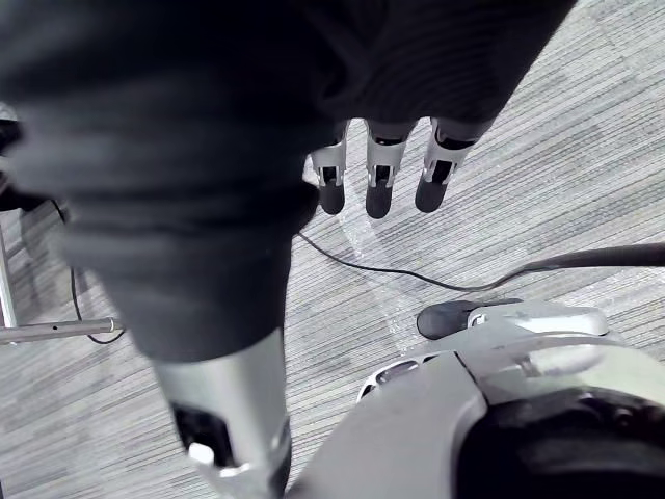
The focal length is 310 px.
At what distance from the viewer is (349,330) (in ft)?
2.019

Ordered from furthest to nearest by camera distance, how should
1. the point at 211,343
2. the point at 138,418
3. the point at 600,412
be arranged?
1. the point at 138,418
2. the point at 600,412
3. the point at 211,343

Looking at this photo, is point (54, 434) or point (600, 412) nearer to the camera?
point (600, 412)

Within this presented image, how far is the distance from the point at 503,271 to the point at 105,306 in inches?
35.04

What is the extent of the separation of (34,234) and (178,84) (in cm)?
113.2

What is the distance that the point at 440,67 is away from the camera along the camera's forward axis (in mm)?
68

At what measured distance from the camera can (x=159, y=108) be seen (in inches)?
1.67

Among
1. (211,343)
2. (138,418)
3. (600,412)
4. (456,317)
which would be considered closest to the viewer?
(211,343)

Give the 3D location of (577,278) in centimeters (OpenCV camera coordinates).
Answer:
(41.9, 2.8, 52.0)

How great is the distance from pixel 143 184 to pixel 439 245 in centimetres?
58.0

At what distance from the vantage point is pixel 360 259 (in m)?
0.616

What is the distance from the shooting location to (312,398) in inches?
24.59

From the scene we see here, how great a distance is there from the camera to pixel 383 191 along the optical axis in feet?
0.590

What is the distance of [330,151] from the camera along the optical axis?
5.88 inches

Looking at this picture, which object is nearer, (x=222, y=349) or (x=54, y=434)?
(x=222, y=349)

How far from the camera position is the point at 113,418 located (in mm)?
745

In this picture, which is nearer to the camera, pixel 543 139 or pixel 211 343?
pixel 211 343

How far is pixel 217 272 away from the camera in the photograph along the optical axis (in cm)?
5.4

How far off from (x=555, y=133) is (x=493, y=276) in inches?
10.54

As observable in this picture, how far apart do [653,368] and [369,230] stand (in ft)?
1.705

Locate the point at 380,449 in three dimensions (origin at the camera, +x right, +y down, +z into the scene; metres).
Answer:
(0.015, 0.051, 0.085)

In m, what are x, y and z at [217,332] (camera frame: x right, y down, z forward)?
(-0.020, 0.013, 0.060)

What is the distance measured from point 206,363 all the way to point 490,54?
8.8 centimetres
